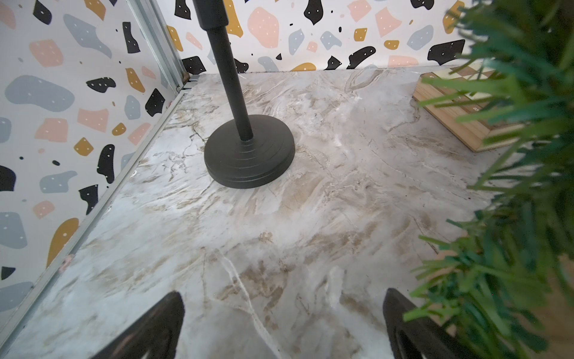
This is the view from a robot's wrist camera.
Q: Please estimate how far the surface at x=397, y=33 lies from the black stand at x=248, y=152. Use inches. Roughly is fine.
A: 14
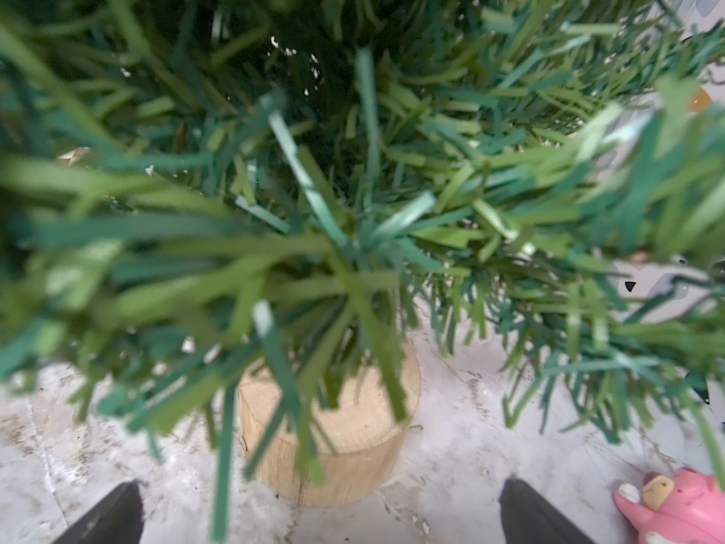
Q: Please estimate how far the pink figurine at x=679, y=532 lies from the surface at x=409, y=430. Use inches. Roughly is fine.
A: 5
